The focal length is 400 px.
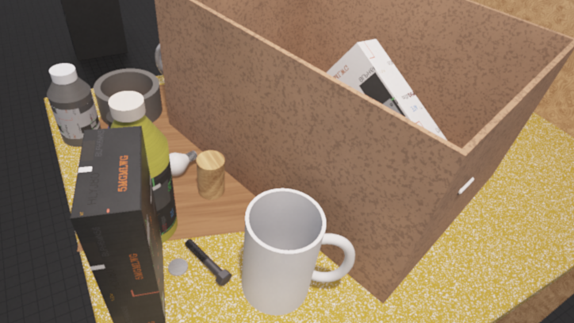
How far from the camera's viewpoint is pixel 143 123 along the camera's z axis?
0.37 metres

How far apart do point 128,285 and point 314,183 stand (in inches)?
8.02

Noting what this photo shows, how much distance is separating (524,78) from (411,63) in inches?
6.11

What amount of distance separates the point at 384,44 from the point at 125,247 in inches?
19.57

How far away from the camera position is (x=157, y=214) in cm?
42.4

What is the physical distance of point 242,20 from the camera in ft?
1.99

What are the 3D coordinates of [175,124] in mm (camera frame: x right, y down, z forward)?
(-170, -55, 605)

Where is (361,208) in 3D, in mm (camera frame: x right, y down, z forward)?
(72, 46, 394)

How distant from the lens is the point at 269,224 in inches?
16.69

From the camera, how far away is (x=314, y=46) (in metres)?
0.73

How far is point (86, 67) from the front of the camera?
1.77 metres

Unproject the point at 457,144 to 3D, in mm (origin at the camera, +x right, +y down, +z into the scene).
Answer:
(262, -26, 625)

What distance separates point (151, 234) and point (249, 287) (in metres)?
0.12

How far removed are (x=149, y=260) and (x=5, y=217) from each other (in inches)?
43.99

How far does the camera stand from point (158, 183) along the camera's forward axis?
0.40 meters

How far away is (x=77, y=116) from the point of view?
52.8cm

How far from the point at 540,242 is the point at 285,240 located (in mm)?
339

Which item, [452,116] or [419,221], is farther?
[452,116]

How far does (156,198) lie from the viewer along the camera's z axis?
41.1 cm
